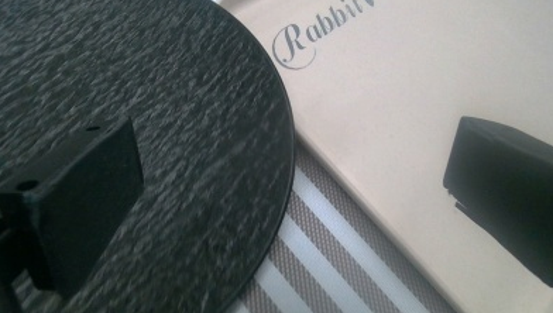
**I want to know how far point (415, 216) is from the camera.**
Approx. 17.2 centimetres

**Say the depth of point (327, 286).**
Approx. 15.4 centimetres

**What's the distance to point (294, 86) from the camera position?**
Approx. 19.1 centimetres

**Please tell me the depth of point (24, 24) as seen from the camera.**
Approx. 16.4 centimetres

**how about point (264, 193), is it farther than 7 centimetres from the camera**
Yes

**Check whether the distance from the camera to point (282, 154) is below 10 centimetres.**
No

